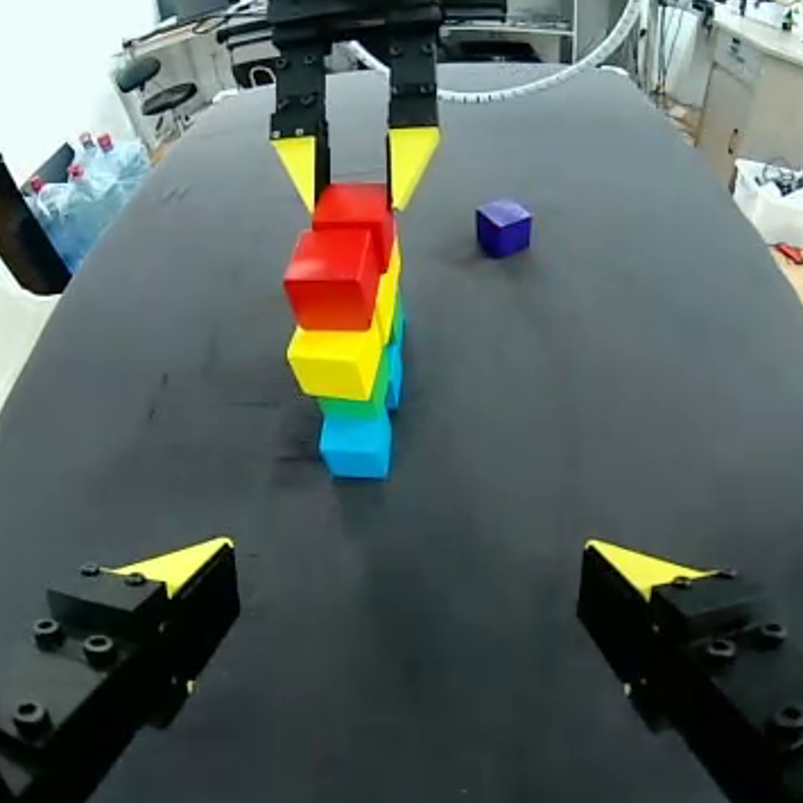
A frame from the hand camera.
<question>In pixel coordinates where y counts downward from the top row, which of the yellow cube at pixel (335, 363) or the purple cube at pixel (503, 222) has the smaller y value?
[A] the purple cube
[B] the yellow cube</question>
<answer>[A] the purple cube</answer>
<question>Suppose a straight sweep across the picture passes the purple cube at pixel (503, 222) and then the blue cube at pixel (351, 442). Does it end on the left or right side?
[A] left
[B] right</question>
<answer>[A] left</answer>
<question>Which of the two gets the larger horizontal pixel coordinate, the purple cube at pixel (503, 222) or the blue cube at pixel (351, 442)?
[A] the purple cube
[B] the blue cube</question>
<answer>[A] the purple cube</answer>
